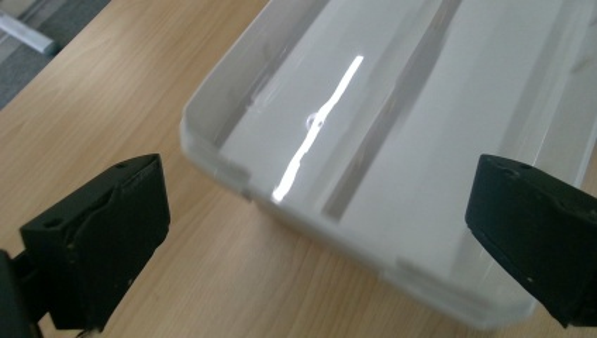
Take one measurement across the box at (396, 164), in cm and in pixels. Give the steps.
Real size ~ 34.2 cm
Edges: (196, 164), (587, 164)
Size in the image = 587 - 196 = 391 px
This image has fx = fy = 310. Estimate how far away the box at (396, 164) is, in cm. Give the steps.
Distance = focal length * real size / size in the image = 310 * 34.2 / 391 = 27.1 cm
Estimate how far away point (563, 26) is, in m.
0.317
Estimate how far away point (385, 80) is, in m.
0.312
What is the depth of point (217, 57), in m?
0.344
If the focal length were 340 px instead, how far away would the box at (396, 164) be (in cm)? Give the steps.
Distance = focal length * real size / size in the image = 340 * 34.2 / 391 = 29.7 cm
